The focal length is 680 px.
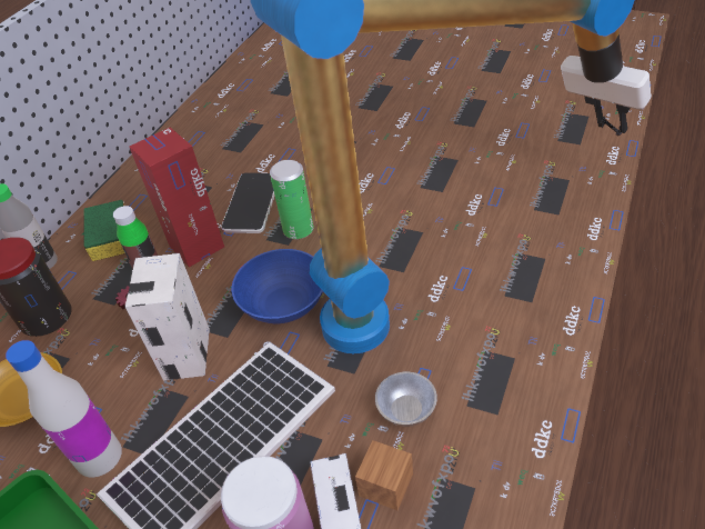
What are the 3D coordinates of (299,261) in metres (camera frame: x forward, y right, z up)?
(1.086, -0.084, 0.004)

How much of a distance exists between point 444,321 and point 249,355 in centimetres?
29.4

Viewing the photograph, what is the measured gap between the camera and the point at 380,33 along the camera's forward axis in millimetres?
1645

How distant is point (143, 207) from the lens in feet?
4.158

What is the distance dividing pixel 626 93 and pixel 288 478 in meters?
0.732

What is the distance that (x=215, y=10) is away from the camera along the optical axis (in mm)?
1734

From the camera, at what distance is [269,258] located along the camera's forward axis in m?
1.087

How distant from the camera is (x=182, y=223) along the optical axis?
108.8 cm

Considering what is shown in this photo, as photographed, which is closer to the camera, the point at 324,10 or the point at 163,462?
the point at 324,10

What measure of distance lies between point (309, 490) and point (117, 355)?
1.240ft

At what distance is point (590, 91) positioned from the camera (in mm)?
1051

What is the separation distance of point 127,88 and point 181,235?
0.562 m

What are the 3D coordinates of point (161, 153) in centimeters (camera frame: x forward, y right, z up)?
(101.4, -27.9, 16.1)

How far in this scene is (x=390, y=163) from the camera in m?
1.292

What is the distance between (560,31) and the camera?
1581 millimetres

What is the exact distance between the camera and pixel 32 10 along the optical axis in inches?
48.72

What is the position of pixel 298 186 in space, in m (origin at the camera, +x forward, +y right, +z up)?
(1.090, -0.086, 0.124)

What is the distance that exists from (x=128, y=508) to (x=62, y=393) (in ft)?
0.549

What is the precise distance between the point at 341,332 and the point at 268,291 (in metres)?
0.170
